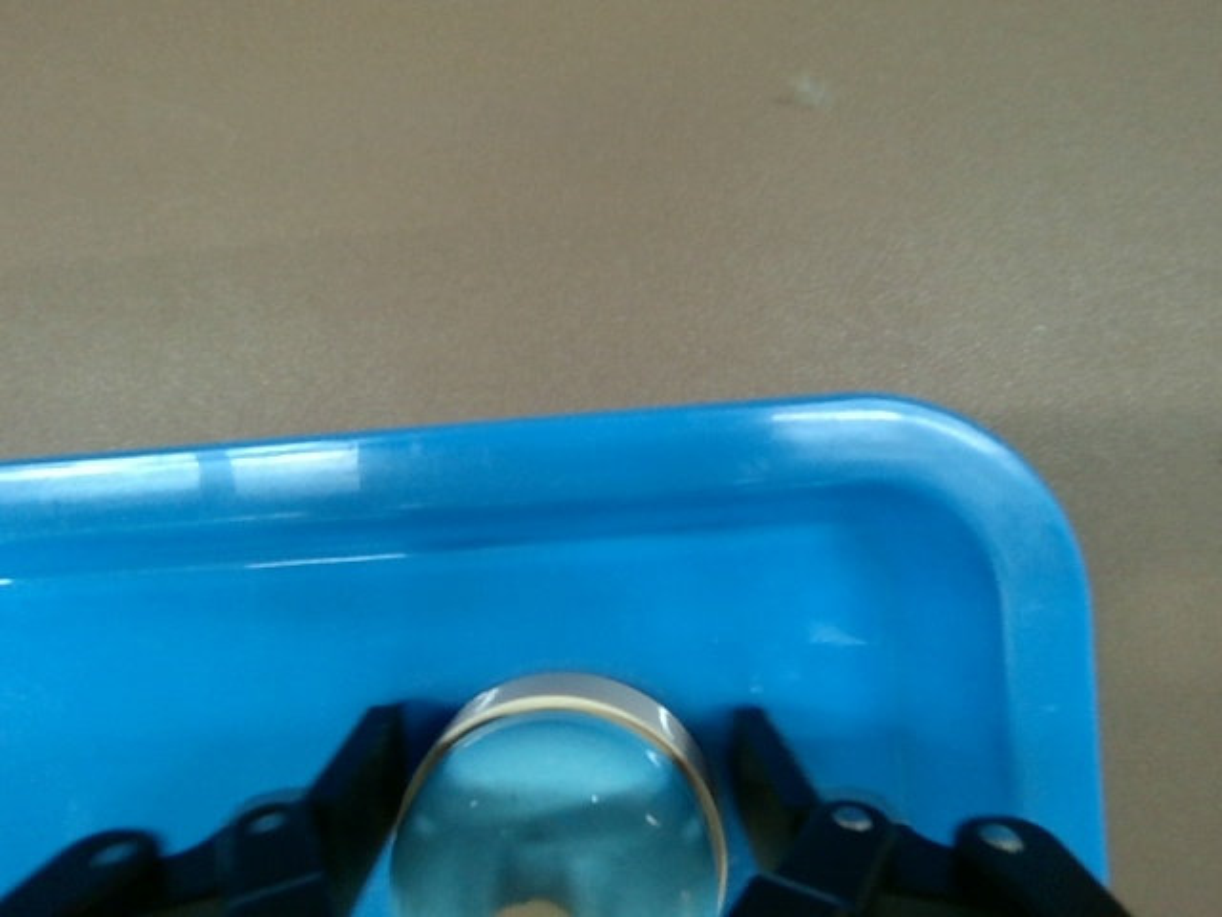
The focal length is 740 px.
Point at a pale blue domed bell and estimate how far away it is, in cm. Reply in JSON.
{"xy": [556, 812], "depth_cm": 12.0}
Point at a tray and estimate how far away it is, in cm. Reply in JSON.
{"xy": [917, 574], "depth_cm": 13.6}
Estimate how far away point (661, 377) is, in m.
0.150
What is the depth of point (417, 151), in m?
0.151
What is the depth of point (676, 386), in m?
0.150
